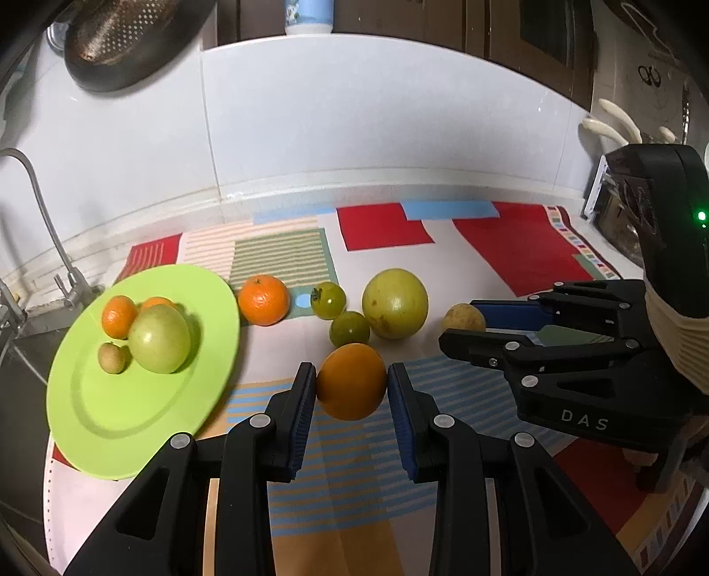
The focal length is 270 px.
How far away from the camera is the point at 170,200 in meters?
0.289

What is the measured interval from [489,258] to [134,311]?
0.373 meters

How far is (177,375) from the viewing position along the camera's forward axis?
0.549 ft

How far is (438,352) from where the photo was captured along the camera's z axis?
0.194 m

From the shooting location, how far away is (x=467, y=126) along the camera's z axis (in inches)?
12.03

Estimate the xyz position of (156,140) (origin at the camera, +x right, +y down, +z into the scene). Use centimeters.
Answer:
(-24.1, -19.9, 22.8)

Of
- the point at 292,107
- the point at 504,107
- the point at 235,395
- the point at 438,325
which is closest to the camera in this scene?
the point at 235,395

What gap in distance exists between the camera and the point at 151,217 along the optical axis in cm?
28.8

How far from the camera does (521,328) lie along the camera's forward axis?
0.486 ft

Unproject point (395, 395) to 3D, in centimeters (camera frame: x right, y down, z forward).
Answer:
(1.7, 3.6, 9.9)

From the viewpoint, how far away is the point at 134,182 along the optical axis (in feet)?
0.827

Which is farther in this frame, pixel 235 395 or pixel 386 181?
pixel 386 181

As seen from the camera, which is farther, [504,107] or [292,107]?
[504,107]

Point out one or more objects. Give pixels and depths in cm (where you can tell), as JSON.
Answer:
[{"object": "white wall", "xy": [355, 124], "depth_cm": 28.6}, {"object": "lime plate", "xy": [115, 426]}, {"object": "rack", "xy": [616, 213]}, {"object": "green apple", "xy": [160, 339], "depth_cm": 14.8}, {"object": "tangerine", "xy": [264, 300], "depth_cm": 19.7}]

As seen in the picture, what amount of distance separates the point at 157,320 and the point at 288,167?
247 millimetres

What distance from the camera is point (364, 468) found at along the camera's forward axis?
133 mm

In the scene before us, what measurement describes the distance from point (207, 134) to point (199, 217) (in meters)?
0.110

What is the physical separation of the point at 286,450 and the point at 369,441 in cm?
9.2
